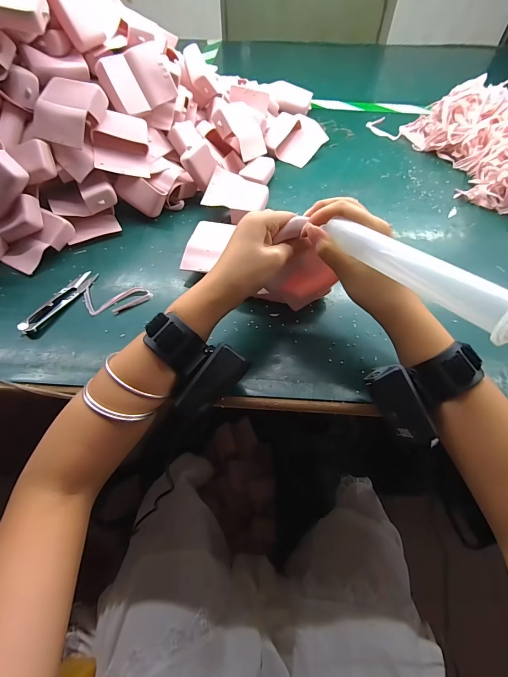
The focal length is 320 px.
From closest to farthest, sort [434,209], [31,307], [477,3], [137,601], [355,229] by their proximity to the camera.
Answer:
[355,229]
[31,307]
[137,601]
[434,209]
[477,3]

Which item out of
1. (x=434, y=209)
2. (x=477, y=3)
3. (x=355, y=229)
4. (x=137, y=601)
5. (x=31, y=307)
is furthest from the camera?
(x=477, y=3)

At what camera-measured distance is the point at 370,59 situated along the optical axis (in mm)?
1495

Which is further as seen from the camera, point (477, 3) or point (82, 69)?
point (477, 3)

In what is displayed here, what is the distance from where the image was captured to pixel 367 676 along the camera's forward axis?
37.2 centimetres

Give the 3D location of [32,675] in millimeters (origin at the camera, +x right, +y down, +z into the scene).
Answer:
(-115, 175, 171)

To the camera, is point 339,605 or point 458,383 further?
point 339,605

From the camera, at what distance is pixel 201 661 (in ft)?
1.265

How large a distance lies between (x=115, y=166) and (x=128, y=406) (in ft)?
1.104

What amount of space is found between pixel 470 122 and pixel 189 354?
0.615m

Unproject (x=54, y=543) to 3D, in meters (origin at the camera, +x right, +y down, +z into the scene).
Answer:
(-0.130, 0.133, 0.212)

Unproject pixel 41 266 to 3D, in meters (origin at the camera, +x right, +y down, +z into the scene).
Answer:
(-0.264, -0.090, 0.399)

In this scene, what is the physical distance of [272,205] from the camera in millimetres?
490

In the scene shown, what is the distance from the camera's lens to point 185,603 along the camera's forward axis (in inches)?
16.47

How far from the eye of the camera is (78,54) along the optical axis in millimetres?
421

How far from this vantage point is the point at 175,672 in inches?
14.61

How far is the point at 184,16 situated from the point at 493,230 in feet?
5.188

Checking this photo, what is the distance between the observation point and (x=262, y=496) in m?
0.669

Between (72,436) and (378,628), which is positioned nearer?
(72,436)

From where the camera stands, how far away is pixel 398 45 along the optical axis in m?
1.382

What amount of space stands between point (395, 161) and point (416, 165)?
0.036 meters

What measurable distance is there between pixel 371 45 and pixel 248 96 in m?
1.413

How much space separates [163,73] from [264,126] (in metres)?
0.170
